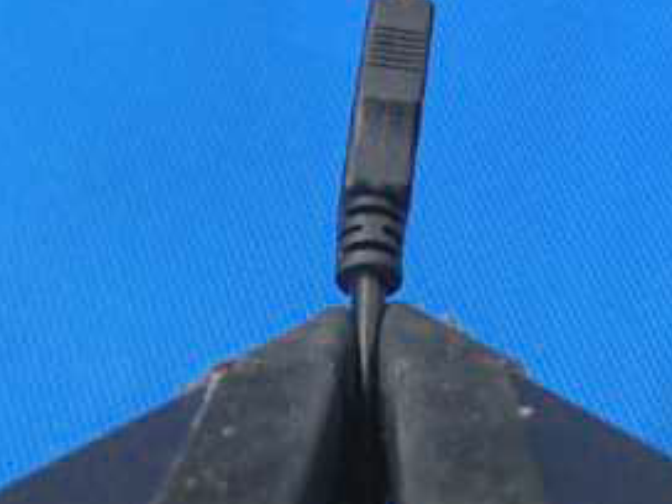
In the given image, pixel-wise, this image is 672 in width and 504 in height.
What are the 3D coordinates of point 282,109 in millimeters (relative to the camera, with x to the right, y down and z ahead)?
(-10, -26, 292)

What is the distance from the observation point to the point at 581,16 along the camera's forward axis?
300 millimetres

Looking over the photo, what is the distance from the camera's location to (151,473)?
108 mm

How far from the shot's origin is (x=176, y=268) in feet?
0.905

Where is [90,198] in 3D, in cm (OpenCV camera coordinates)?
(-4.3, -0.9, 28.4)

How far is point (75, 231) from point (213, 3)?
55mm

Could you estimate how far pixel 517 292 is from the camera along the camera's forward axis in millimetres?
270

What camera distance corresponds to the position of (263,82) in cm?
29.6

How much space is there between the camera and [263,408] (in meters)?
0.123

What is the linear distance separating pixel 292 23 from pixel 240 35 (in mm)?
10

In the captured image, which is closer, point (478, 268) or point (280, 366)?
point (280, 366)

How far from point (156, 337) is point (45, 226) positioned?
0.031 meters

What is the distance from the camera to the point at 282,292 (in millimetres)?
272

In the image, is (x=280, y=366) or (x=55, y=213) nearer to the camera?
(x=280, y=366)

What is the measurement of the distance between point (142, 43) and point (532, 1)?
0.241 ft

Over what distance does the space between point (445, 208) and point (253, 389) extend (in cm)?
15.5

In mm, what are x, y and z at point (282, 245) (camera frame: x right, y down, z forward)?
(-9, -1, 277)

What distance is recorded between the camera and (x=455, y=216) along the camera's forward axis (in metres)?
0.279

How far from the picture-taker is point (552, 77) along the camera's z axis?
0.293 meters

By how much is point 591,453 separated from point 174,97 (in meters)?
0.194
